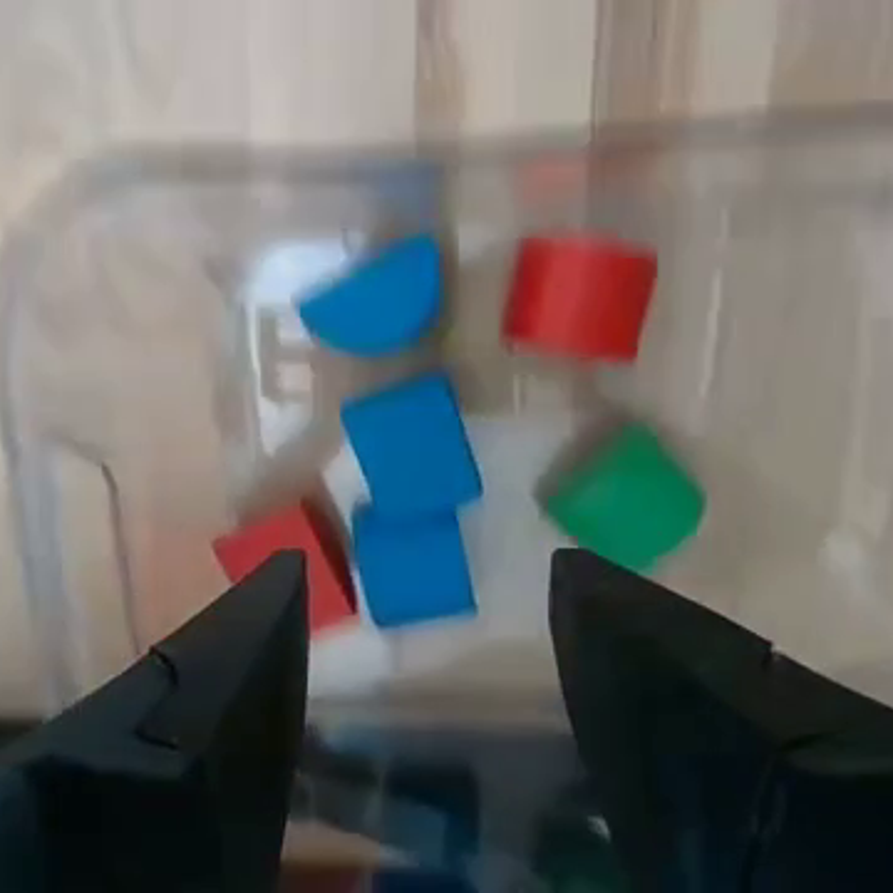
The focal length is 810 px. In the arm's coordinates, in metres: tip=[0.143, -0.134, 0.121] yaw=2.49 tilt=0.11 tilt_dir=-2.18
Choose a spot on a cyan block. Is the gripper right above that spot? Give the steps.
Cyan block: at (403, 422)
Going straight down, the gripper lands at: (388, 434)
Error right in the image ≈ 0.004 m
Error up in the image ≈ 0.003 m
Image right, in the arm's axes = (cos(yaw), sin(yaw)) = (cos(2.49), sin(2.49)) = (-0.795, 0.606)
Image up, in the arm's axes = (-sin(yaw), cos(yaw)) = (-0.606, -0.795)
Move = error right × image right + error up × image up = 0.004 × (-0.795, 0.606) + 0.003 × (-0.606, -0.795) = (-0.005, 0.000) m
Target = tip + move = (0.143, -0.134) + (-0.005, 0.000) = (0.138, -0.134) m
Distance to move = √((-0.005)² + 0.000²) = 0.005 m
Lined up (within 0.02 m)? 0.005 < 0.02, so yes
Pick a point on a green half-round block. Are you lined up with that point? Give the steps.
Green half-round block: at (623, 504)
Going straight down, the gripper lands at: (388, 434)
Error right in the image ≈ 0.064 m
Error up in the image ≈ -0.020 m
Image right, in the arm's axes = (cos(yaw), sin(yaw)) = (cos(2.49), sin(2.49)) = (-0.795, 0.606)
Image up, in the arm's axes = (-sin(yaw), cos(yaw)) = (-0.606, -0.795)
Move = error right × image right + error up × image up = 0.064 × (-0.795, 0.606) + (-0.020) × (-0.606, -0.795) = (-0.039, 0.055) m
Target = tip + move = (0.143, -0.134) + (-0.039, 0.055) = (0.104, -0.079) m
Distance to move = √((-0.039)² + 0.055²) = 0.067 m
Lined up (within 0.02 m)? 0.067 ≥ 0.02, so no
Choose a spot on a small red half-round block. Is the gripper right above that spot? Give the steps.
Small red half-round block: at (293, 529)
Going straight down, the gripper lands at: (388, 434)
Error right in the image ≈ -0.025 m
Error up in the image ≈ -0.027 m
Image right, in the arm's axes = (cos(yaw), sin(yaw)) = (cos(2.49), sin(2.49)) = (-0.795, 0.606)
Image up, in the arm's axes = (-sin(yaw), cos(yaw)) = (-0.606, -0.795)
Move = error right × image right + error up × image up = -0.025 × (-0.795, 0.606) + (-0.027) × (-0.606, -0.795) = (0.036, 0.006) m
Target = tip + move = (0.143, -0.134) + (0.036, 0.006) = (0.179, -0.128) m
Distance to move = √(0.036² + 0.006²) = 0.036 m
Lined up (within 0.02 m)? 0.036 ≥ 0.02, so no
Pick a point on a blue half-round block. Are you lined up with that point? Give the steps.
Blue half-round block: at (370, 311)
Going straight down, the gripper lands at: (388, 434)
Error right in the image ≈ -0.004 m
Error up in the image ≈ 0.032 m
Image right, in the arm's axes = (cos(yaw), sin(yaw)) = (cos(2.49), sin(2.49)) = (-0.795, 0.606)
Image up, in the arm's axes = (-sin(yaw), cos(yaw)) = (-0.606, -0.795)
Move = error right × image right + error up × image up = -0.004 × (-0.795, 0.606) + 0.032 × (-0.606, -0.795) = (-0.016, -0.028) m
Target = tip + move = (0.143, -0.134) + (-0.016, -0.028) = (0.127, -0.162) m
Distance to move = √((-0.016)² + (-0.028)²) = 0.032 m
Lined up (within 0.02 m)? 0.032 ≥ 0.02, so no
